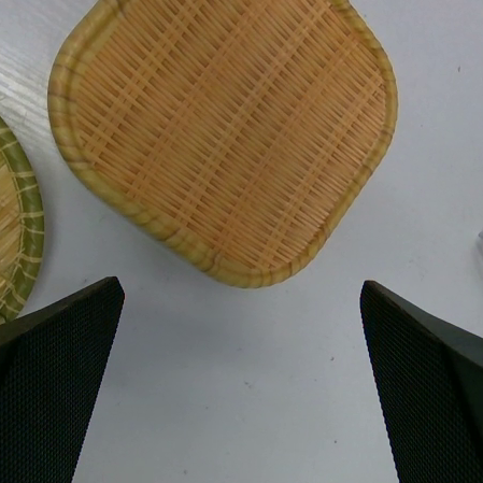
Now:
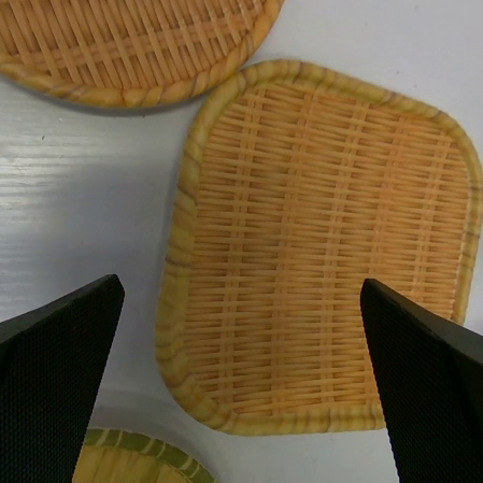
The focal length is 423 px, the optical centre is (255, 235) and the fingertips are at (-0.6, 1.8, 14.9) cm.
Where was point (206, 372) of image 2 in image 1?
[88, 113]
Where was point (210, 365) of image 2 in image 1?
[95, 111]
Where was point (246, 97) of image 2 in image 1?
out of view
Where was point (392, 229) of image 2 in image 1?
[305, 126]
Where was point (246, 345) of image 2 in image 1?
[136, 124]
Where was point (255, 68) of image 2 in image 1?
out of view
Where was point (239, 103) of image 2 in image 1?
out of view
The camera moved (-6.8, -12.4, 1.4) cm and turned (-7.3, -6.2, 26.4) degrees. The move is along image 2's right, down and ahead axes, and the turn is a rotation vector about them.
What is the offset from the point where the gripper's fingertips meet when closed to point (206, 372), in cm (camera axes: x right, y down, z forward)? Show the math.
Match in image 1: (88, 113)
Lens distortion: small
Without the rotation = (88, 113) rotated by (7.3, 6.2, -26.4) degrees = (85, 138)
Parallax in y = 138 - 372 = -234 px
Pixels from centre = 138 - 235 = -97 px
Depth = (focal length * move down - pixels from centre * move ahead) / parallax = (423 * (-12.4) - (-97) * 1.4) / (-234) = (-5245.2 - (-135.8)) / (-234) = -5109.4 / (-234) = 21.8 cm
Right of the camera = (x - centre x) * depth / focal length = (206 - 255) * 21.8 / 423 = -2.5 cm
Down from the camera = (y - centre y) * depth / focal length = (372 - 235) * 21.8 / 423 = 7.1 cm
Offset = (right, down, depth) - fingertips = (-2.5, 7.1, 21.8) - (-0.6, 1.8, 14.9) = (-1.9, 5.3, 6.9) cm
Between the fingers? no
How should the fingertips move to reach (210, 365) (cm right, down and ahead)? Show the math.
Match in image 1: (95, 111)
Lens distortion: small
Without the rotation = (95, 111) rotated by (7.3, 6.2, -26.4) degrees = (90, 133)
Parallax in y = 133 - 365 = -232 px
Pixels from centre = 133 - 235 = -102 px
Depth = (focal length * move down - pixels from centre * move ahead) / parallax = (423 * (-12.4) - (-102) * 1.4) / (-232) = (-5245.2 - (-142.8)) / (-232) = -5102.4 / (-232) = 22.0 cm
Right of the camera = (x - centre x) * depth / focal length = (210 - 255) * 22.0 / 423 = -2.3 cm
Down from the camera = (y - centre y) * depth / focal length = (365 - 235) * 22.0 / 423 = 6.8 cm
Offset = (right, down, depth) - fingertips = (-2.3, 6.8, 22.0) - (-0.6, 1.8, 14.9) = (-1.7, 5.0, 7.1) cm
Between the fingers? no
